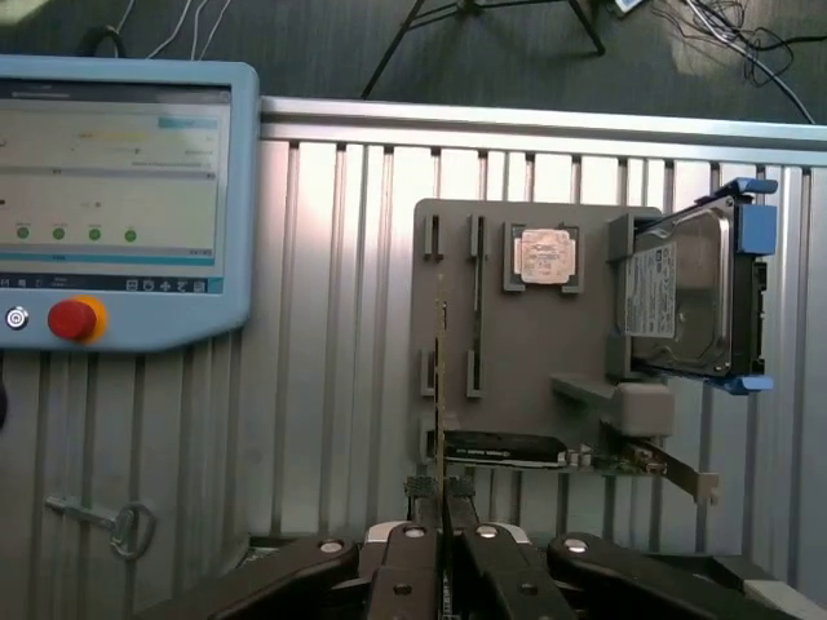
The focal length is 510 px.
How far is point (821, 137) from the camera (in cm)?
43.3
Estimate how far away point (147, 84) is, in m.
0.394
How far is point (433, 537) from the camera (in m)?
0.102
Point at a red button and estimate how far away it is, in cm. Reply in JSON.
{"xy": [73, 319], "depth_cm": 36.4}
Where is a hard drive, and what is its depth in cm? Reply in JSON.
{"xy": [695, 271], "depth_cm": 30.2}
